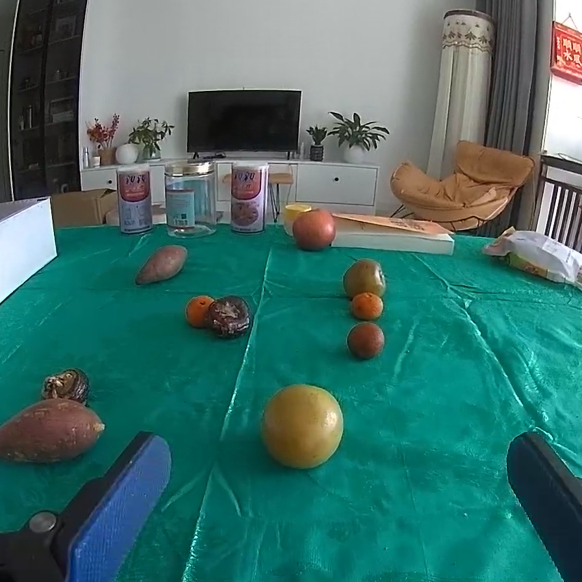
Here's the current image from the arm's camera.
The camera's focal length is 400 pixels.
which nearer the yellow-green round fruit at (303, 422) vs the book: The yellow-green round fruit
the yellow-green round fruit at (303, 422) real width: 5 cm
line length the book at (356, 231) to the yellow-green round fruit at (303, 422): 47 cm
